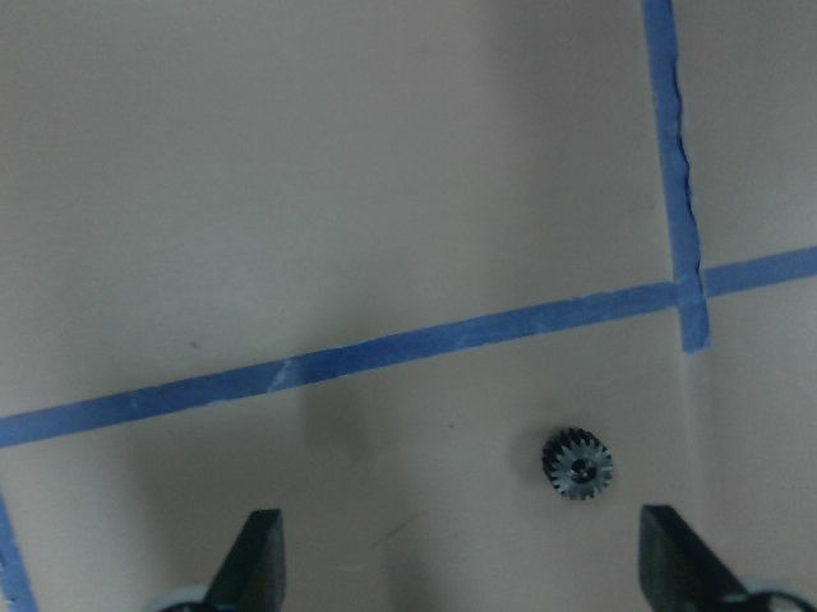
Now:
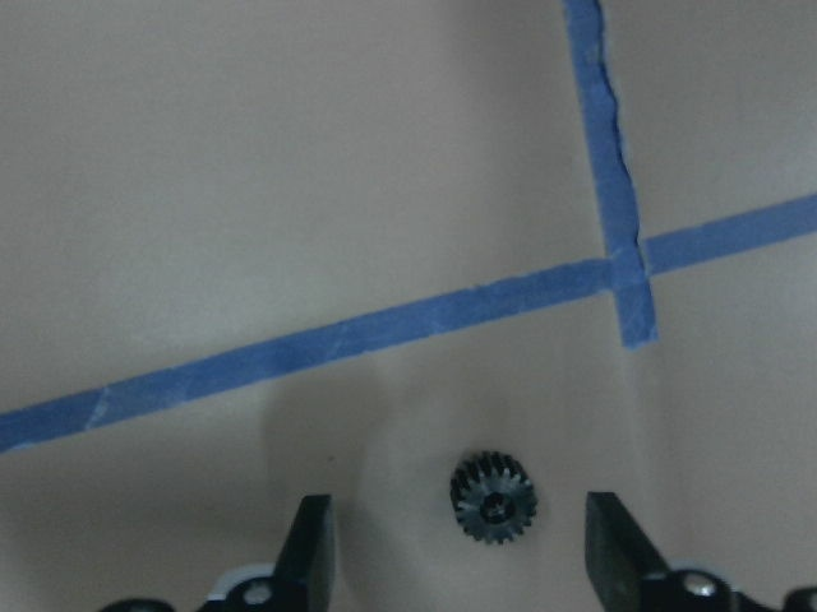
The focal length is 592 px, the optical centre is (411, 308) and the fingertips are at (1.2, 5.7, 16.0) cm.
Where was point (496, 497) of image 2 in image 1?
[580, 463]
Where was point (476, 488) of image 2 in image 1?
[567, 455]
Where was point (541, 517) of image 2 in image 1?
[615, 481]
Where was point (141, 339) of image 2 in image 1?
[318, 325]
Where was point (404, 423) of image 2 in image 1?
[509, 402]
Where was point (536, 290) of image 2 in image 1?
[619, 303]
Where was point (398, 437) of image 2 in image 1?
[504, 413]
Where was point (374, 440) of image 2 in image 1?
[486, 413]
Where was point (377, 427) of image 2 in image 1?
[489, 403]
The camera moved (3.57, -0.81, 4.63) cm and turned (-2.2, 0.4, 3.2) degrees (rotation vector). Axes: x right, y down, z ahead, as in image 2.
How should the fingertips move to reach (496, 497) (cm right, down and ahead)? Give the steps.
Same point in image 1: (580, 463)
Lens distortion: small
With the camera's turn undone = (580, 463) rotated by (2.2, -0.4, -3.2) degrees = (582, 429)
Disparity in x = 582 - 496 = 86 px
Pixels from centre = 582 - 411 = 171 px
Depth = (focal length * move right - pixels from centre * move ahead) / disparity = (592 * 3.57 - 171 * 4.63) / 86 = (2113.44 - 791.73) / 86 = 1321.71 / 86 = 15.4 cm
Right of the camera = (x - centre x) * depth / focal length = (496 - 411) * 15.4 / 592 = 2.2 cm
Down from the camera = (y - centre y) * depth / focal length = (497 - 308) * 15.4 / 592 = 4.9 cm
Offset = (right, down, depth) - fingertips = (2.2, 4.9, 15.4) - (1.2, 5.7, 16.0) = (1.0, -0.8, -0.6) cm
Between the fingers? yes
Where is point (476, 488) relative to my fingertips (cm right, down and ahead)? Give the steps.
Same point in image 1: (567, 455)
Lens distortion: small
With the camera's turn undone = (567, 455) rotated by (2.2, -0.4, -3.2) degrees = (569, 422)
Disparity in x = 569 - 476 = 93 px
Pixels from centre = 569 - 411 = 158 px
Depth = (focal length * move right - pixels from centre * move ahead) / disparity = (592 * 3.57 - 158 * 4.63) / 93 = (2113.44 - 731.54) / 93 = 1381.9 / 93 = 14.9 cm
Right of the camera = (x - centre x) * depth / focal length = (476 - 411) * 14.9 / 592 = 1.6 cm
Down from the camera = (y - centre y) * depth / focal length = (488 - 308) * 14.9 / 592 = 4.5 cm
Offset = (right, down, depth) - fingertips = (1.6, 4.5, 14.9) - (1.2, 5.7, 16.0) = (0.4, -1.2, -1.1) cm
Between the fingers? maybe
